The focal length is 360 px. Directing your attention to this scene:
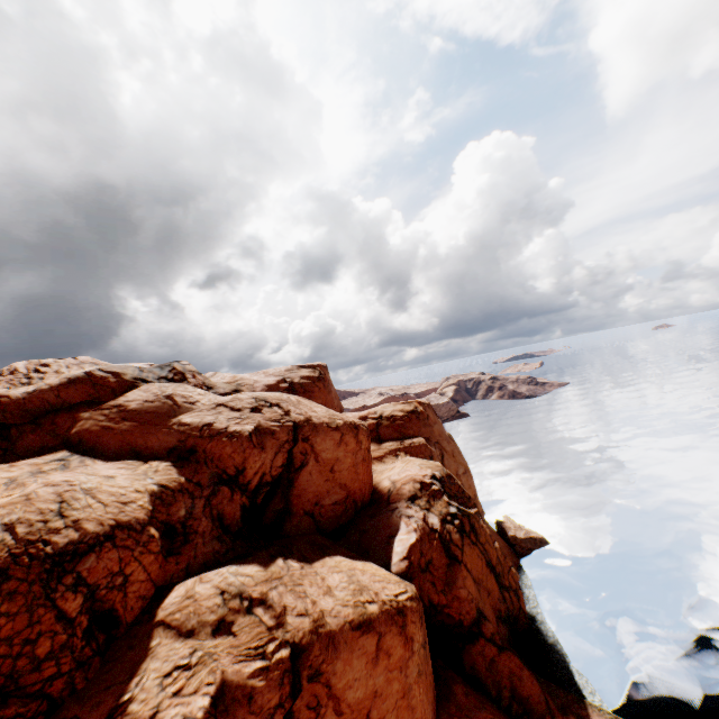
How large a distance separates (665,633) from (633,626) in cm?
218

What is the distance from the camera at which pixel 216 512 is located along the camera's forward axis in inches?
934

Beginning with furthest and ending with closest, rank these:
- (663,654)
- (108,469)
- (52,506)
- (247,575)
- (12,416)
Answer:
(663,654)
(12,416)
(108,469)
(247,575)
(52,506)

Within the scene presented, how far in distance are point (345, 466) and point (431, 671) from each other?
14927 mm

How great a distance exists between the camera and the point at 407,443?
159ft

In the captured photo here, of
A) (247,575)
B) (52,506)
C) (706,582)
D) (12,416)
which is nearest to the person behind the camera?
(52,506)

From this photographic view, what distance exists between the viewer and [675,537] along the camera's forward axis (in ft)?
135

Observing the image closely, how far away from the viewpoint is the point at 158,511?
20.7 metres

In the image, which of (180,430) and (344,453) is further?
(344,453)

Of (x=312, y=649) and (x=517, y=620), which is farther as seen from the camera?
(x=517, y=620)

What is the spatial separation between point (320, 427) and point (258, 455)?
21.4 feet

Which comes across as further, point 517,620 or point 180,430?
point 517,620

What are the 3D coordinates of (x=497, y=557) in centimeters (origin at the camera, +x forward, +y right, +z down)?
(3244, 1242, 1789)

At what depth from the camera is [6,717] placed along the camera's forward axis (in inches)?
490

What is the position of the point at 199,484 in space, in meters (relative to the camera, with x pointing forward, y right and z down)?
(24.12, -10.74, 8.41)

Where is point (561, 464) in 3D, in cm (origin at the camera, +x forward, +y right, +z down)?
(6825, 3828, 1994)

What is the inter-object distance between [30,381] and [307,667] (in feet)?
107

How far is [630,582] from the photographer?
35906 millimetres

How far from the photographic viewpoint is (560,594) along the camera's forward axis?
36.3 metres

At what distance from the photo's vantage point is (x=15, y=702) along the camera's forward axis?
12.8 metres

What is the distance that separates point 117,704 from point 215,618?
4191 mm

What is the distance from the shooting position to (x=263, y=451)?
2705cm

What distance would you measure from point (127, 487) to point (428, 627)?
22.1 metres
